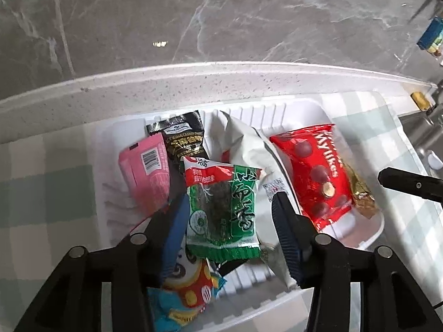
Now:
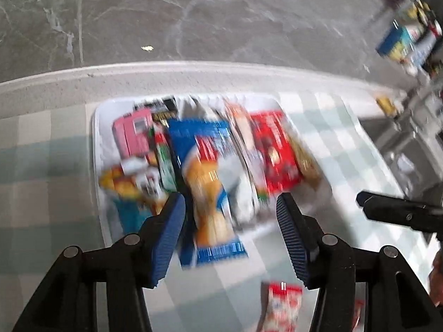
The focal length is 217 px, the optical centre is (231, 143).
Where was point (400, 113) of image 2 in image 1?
[432, 107]
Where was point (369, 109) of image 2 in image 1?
[405, 105]
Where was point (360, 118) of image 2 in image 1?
[399, 117]
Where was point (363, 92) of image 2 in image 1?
[399, 87]
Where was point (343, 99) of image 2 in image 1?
[384, 98]
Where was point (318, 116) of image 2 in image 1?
[361, 119]
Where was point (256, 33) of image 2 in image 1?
[299, 23]
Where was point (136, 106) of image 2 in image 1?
[148, 125]
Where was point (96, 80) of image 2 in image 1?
[93, 95]
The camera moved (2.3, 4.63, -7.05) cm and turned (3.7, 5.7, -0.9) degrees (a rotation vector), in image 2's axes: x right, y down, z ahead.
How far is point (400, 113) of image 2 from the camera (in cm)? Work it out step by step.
Same point in image 1: (432, 107)
Lens distortion: too large to triangulate
Depth ≈ 89.0 cm
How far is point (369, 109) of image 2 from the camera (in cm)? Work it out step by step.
Same point in image 1: (405, 105)
Lens distortion: too large to triangulate
Depth ≈ 70.5 cm
